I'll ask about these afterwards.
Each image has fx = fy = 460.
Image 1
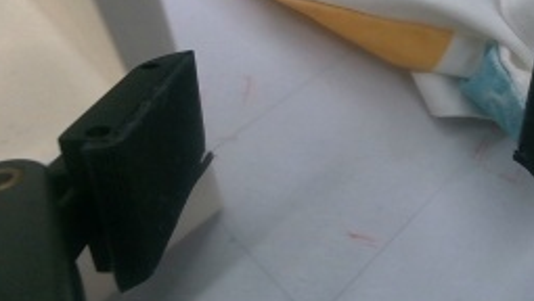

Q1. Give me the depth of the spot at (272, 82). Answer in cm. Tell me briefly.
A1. 25.5cm or so.

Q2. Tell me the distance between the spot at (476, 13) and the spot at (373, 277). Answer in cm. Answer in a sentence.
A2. It comes to 12.6cm.

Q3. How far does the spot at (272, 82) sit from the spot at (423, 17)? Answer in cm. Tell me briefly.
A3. Close to 8.9cm.

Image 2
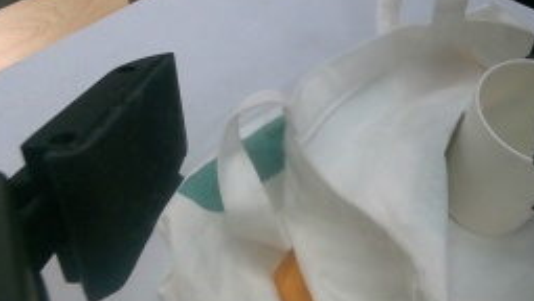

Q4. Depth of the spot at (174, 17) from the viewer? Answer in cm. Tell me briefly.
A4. Looks like 42.3cm.

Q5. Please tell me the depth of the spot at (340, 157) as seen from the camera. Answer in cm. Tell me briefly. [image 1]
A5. Estimated at 22.6cm.

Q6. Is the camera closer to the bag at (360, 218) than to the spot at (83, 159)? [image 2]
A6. No.

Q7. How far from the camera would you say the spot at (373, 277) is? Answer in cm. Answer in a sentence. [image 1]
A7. The depth is 19.3cm.

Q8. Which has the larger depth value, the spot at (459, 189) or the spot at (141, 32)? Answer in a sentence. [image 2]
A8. The more distant is the spot at (141, 32).

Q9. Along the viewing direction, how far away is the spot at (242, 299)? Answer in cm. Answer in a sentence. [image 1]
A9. The depth is 19.3cm.

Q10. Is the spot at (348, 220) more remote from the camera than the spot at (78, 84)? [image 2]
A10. No.

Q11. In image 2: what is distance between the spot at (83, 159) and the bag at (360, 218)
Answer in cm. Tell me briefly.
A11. Roughly 17.6cm.

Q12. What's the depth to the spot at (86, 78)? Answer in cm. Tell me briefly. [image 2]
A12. Looks like 37.4cm.

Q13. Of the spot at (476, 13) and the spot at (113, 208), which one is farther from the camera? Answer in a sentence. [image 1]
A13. My answer is the spot at (476, 13).

